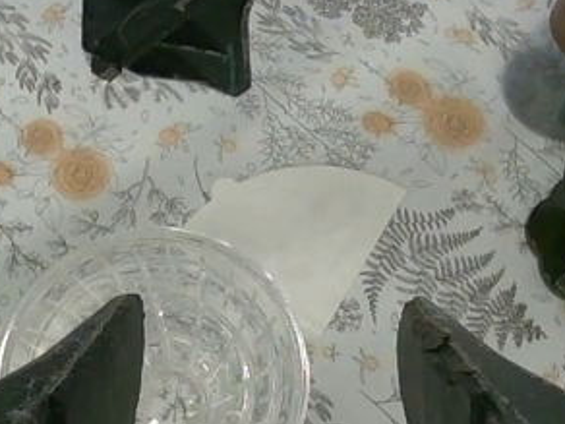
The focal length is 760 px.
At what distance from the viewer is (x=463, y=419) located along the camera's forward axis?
0.325ft

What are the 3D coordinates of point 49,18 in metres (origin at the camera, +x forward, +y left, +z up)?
(0.565, 0.174, 0.144)

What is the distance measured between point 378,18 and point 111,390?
1.659 ft

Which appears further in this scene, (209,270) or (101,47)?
(101,47)

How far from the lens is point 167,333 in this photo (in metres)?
0.269

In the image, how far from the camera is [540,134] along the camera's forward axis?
54.6cm

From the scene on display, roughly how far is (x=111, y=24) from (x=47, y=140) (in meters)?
0.238

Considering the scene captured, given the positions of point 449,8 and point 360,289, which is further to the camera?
point 449,8

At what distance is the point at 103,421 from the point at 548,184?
1.549 ft

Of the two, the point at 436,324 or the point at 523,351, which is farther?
the point at 523,351

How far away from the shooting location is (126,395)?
13.0 centimetres

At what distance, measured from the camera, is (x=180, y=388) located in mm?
263

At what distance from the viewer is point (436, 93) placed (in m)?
0.556

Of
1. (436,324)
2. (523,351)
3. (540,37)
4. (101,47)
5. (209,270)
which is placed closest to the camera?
(436,324)

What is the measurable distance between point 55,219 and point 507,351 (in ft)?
1.001

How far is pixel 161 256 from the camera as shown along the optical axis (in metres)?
0.275

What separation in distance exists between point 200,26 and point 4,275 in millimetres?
236

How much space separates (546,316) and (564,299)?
0.018 m

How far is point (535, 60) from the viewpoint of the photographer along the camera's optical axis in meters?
0.522

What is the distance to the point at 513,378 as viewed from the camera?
0.100m

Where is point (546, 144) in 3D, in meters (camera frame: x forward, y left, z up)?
(0.544, -0.189, 0.048)

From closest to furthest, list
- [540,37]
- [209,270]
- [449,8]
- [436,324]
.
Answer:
[436,324], [209,270], [540,37], [449,8]

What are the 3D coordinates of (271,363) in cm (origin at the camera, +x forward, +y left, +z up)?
(26.3, 0.4, -5.2)
